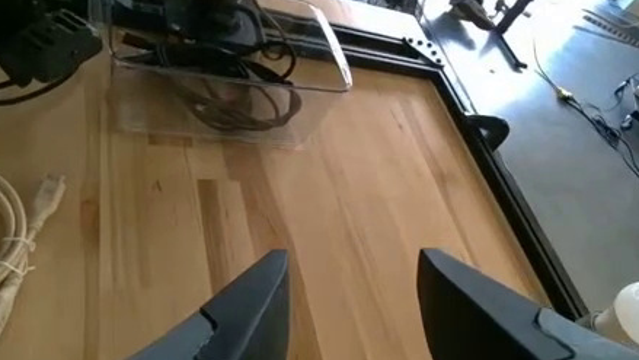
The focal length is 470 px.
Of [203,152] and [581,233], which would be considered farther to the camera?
[581,233]

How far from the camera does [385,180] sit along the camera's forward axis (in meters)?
0.58

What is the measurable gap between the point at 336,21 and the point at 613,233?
221.1cm

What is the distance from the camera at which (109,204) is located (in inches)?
16.24

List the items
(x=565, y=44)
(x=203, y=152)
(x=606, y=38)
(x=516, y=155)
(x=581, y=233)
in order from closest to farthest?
(x=203, y=152) → (x=581, y=233) → (x=516, y=155) → (x=565, y=44) → (x=606, y=38)

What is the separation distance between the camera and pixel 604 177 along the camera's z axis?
104.81 inches

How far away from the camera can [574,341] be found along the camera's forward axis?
63 mm

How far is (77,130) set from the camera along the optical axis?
0.45 meters

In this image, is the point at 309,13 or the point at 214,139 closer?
the point at 214,139

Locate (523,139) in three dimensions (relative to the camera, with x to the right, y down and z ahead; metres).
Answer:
(1.103, -0.220, 2.552)

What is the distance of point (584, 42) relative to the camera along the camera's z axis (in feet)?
12.70

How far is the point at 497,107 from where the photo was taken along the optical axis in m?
2.65

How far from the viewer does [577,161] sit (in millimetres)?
2647

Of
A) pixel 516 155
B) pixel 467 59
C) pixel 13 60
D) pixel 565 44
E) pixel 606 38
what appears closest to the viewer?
pixel 13 60

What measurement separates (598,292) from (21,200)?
88.48 inches

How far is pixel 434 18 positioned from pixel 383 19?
96.44 inches

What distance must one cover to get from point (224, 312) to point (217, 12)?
21.51 inches

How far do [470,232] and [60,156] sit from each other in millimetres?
460

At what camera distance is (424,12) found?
119.76 inches

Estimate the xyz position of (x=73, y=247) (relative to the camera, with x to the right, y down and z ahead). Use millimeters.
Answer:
(-199, 54, 377)

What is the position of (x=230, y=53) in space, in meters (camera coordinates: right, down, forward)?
(-0.104, -0.148, 0.553)

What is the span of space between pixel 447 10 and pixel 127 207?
3.20m

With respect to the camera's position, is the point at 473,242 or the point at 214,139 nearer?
the point at 214,139
